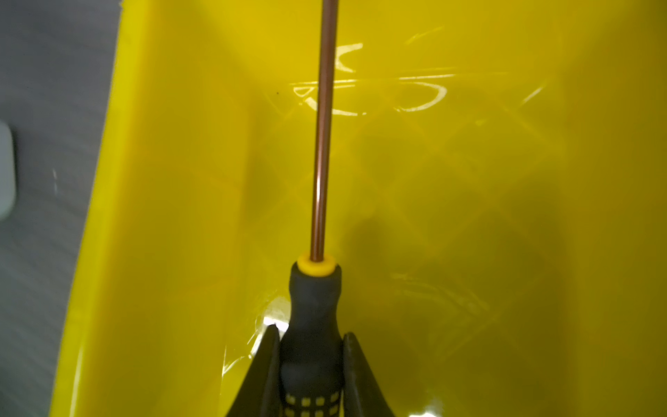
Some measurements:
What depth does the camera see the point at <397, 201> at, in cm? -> About 10.7 cm.
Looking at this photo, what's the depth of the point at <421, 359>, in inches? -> Roughly 4.0 in.
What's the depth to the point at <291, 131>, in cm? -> Estimated at 12.0 cm.
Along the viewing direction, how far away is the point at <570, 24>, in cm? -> 8.3 cm from the camera.
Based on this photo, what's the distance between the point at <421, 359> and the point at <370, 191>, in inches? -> Around 2.8 in, point to point.
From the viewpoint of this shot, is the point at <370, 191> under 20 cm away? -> Yep.
